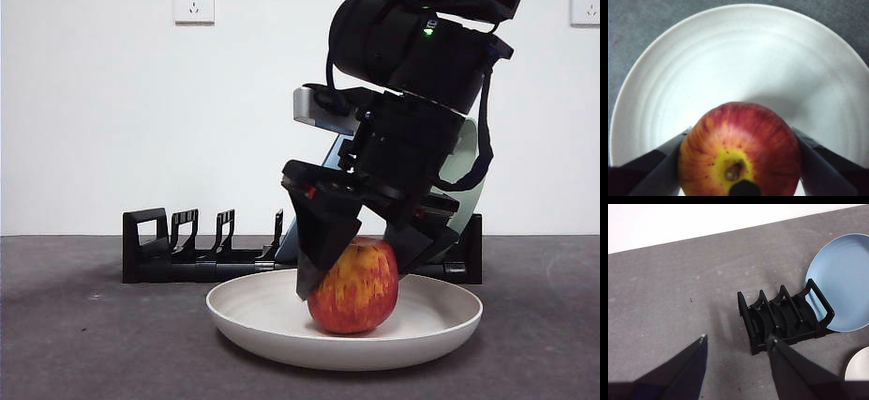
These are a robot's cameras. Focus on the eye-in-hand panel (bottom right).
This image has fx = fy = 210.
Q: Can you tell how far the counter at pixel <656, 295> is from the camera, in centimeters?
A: 58.9 centimeters.
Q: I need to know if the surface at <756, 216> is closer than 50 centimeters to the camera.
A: No.
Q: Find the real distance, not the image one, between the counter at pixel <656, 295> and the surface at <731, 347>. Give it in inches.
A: 10.7 inches.
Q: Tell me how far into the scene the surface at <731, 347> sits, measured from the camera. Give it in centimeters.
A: 47.6 centimeters.
